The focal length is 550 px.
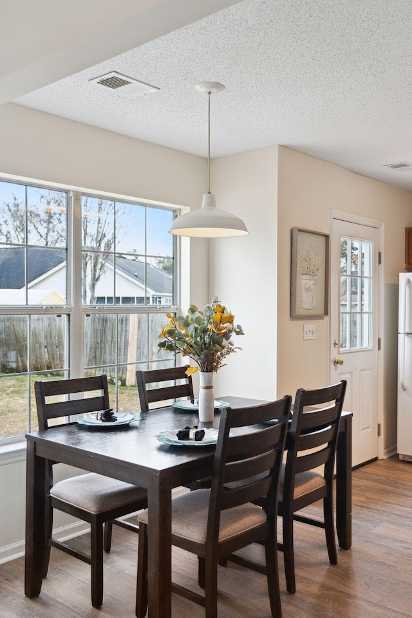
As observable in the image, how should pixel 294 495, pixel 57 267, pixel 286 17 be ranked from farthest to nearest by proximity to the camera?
pixel 57 267 → pixel 294 495 → pixel 286 17

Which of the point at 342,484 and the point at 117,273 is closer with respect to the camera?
the point at 342,484

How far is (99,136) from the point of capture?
3.61 metres

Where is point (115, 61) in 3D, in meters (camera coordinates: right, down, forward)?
(-0.42, -1.16, 2.59)

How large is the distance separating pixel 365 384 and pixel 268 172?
218cm

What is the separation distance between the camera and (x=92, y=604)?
8.48 feet

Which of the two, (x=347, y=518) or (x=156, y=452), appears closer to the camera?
(x=156, y=452)

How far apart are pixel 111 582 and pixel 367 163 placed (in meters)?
3.53

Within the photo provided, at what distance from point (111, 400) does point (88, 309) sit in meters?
0.65

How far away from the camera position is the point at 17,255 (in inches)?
129

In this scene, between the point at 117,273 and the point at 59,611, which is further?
the point at 117,273

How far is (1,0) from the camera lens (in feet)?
5.74

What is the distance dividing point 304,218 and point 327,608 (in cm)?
265

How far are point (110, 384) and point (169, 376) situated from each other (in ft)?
1.66

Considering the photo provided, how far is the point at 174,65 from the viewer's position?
2.64 m

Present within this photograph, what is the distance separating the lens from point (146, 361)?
4012 mm

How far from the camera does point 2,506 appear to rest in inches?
121

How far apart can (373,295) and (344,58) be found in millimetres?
2919

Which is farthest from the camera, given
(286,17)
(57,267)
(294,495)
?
(57,267)

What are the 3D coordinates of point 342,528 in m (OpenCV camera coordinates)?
(0.80, 1.28, 3.24)

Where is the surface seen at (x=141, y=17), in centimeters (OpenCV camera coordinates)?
(-18, -82, 156)

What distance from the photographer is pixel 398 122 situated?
3.45m

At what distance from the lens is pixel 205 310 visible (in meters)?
2.83
